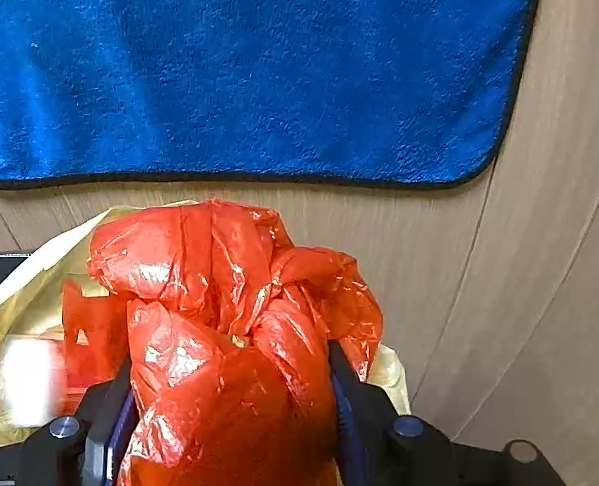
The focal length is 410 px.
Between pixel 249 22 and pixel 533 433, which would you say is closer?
pixel 249 22

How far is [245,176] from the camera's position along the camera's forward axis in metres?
0.24

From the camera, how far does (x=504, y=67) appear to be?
198mm

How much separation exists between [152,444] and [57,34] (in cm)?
20.4

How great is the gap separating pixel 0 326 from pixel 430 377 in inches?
16.71

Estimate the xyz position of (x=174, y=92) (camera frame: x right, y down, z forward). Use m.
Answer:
(-0.065, -0.081, 0.199)

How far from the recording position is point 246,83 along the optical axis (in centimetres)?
20.0

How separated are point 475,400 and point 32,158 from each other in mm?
466

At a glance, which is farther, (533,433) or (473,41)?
(533,433)

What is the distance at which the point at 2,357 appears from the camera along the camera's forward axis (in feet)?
0.59

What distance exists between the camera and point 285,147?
0.23 metres

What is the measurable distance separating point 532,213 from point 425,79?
14.6 cm

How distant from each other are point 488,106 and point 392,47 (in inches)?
2.81

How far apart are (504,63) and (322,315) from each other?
7.26 inches

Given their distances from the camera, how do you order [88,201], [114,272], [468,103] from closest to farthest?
[114,272] < [468,103] < [88,201]

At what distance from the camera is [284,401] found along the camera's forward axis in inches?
3.43

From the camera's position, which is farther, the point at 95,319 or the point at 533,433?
the point at 533,433

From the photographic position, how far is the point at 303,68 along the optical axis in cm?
19.6

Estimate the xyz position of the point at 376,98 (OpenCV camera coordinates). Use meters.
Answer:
(0.044, -0.078, 0.210)

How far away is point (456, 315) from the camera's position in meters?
0.36

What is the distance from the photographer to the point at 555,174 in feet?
0.79

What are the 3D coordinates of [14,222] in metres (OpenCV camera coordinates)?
(-0.213, -0.016, 0.251)

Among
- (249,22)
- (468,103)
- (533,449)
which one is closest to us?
(533,449)
